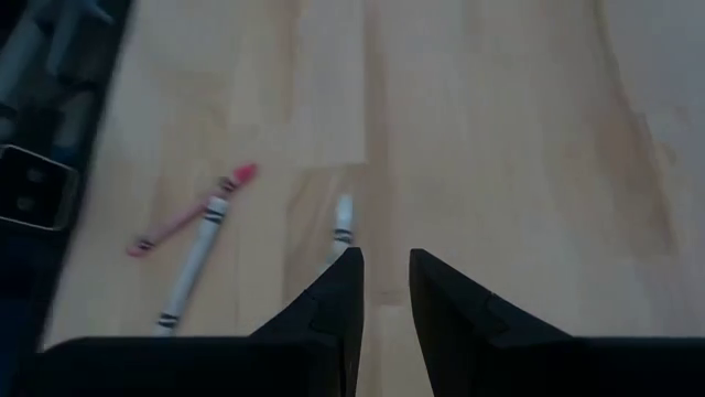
<question>Is the gap between the camera and the surface at x=606, y=248 smaller than 29 cm?</question>
<answer>yes</answer>
<question>Does the surface at x=187, y=107 or the surface at x=576, y=310 sit farther from the camera?</question>
<answer>surface at x=187, y=107</answer>
<question>The surface at x=120, y=137 is how far from the camera? [centimeters] Leave out the unit.</question>
<answer>25.3</answer>
<question>what is distance of the surface at x=346, y=239 to the camera
[centimeters] Leave out the unit.</question>
<answer>18.8</answer>
<question>Is the surface at x=538, y=171 at less than 24 cm from the camera?</question>
<answer>yes</answer>
